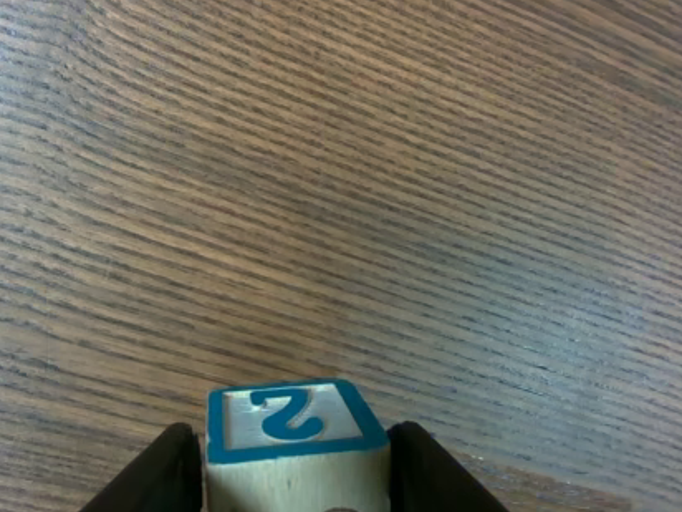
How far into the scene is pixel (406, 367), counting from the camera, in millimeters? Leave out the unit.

118

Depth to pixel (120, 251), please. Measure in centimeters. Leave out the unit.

10.0

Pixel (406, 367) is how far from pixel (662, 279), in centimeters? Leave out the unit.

6.6

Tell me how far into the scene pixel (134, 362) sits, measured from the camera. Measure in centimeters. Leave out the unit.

10.4

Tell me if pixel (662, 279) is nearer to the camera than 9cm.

No.

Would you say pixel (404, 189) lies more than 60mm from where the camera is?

Yes.

